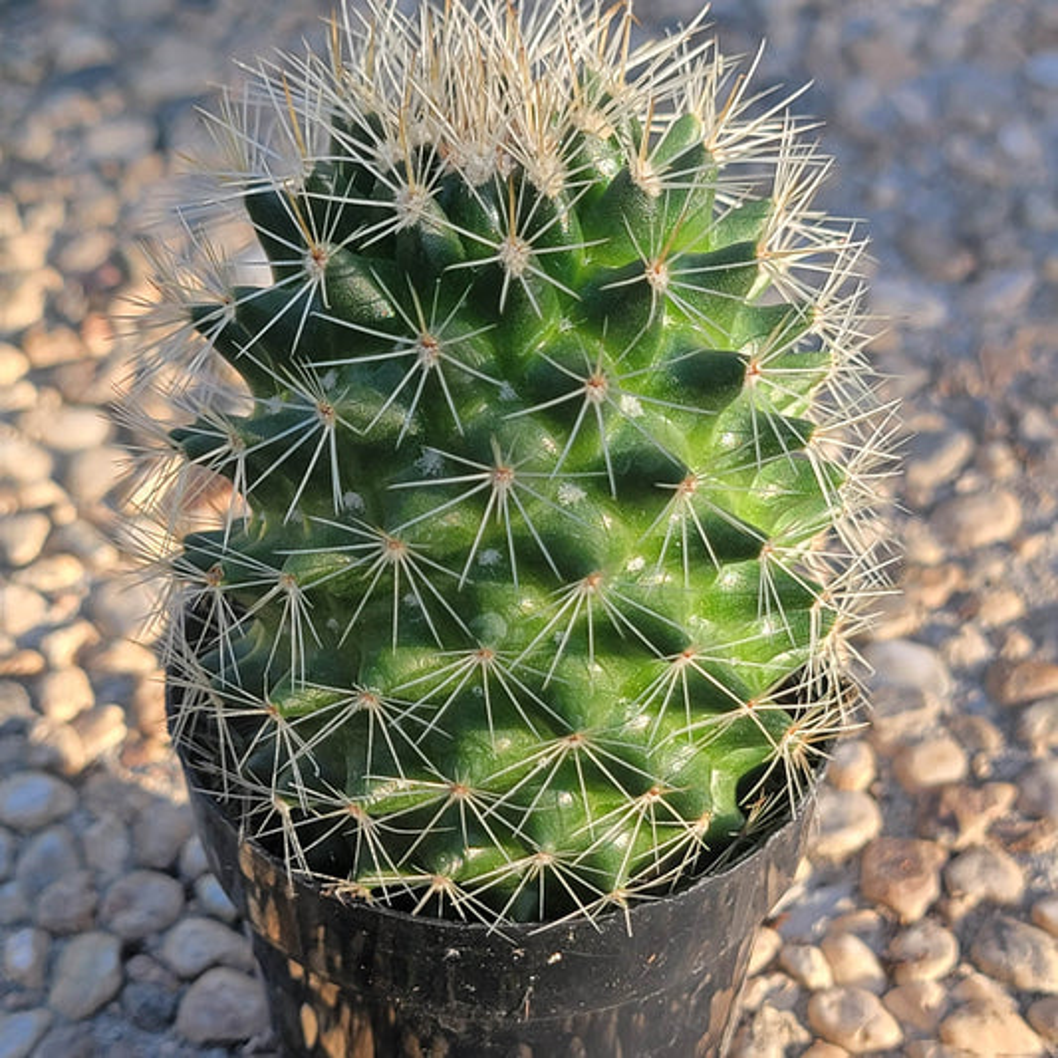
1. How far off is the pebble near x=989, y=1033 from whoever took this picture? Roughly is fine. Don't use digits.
Twenty-six centimetres
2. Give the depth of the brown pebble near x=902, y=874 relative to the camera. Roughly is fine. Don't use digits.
Twenty-eight centimetres
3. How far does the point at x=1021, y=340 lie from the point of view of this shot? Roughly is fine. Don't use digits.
Thirty-six centimetres
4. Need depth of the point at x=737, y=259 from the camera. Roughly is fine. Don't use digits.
Twenty-one centimetres
